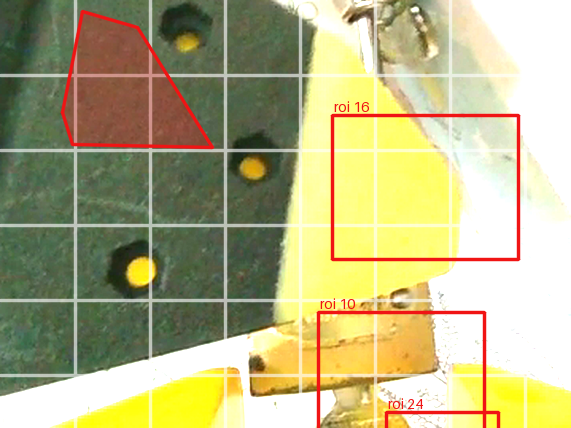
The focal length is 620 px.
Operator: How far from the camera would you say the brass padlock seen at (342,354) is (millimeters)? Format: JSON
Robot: {"estimate_mm": 97}
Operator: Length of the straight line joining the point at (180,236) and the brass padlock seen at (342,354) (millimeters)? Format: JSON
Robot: {"estimate_mm": 41}
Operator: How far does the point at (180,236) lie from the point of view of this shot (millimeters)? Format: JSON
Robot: {"estimate_mm": 65}
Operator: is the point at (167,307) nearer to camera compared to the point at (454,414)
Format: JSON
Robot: {"estimate": true}
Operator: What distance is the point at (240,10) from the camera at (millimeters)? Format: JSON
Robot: {"estimate_mm": 71}
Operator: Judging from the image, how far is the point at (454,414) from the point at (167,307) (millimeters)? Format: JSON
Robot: {"estimate_mm": 47}
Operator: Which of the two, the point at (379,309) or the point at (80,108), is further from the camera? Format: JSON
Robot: {"estimate": "point at (379,309)"}
